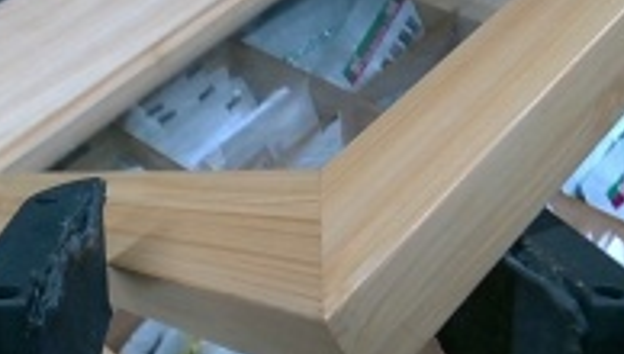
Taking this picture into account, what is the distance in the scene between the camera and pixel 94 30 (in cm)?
46.6

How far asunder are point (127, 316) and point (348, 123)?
0.112 m

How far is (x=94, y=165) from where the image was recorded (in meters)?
0.269

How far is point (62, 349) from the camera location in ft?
0.266

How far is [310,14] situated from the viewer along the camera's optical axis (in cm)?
32.7

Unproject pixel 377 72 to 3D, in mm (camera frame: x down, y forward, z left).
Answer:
(-42, 299, -26)

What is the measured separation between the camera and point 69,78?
43.0 centimetres

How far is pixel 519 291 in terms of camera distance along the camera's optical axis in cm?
9.0

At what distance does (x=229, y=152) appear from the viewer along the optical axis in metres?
0.271

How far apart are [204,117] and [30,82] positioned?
0.187m

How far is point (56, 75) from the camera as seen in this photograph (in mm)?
434

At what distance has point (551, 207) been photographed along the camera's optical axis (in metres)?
0.242

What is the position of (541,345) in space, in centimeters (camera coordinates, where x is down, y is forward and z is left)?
(2.0, 8.5, -2.7)

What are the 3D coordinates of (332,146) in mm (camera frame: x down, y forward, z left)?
(-11, 266, -7)
